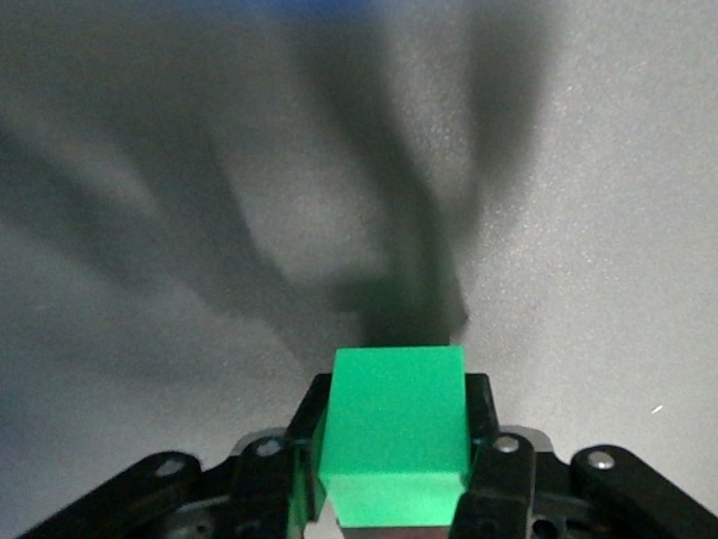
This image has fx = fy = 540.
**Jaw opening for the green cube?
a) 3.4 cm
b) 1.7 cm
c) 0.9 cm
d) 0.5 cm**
a) 3.4 cm

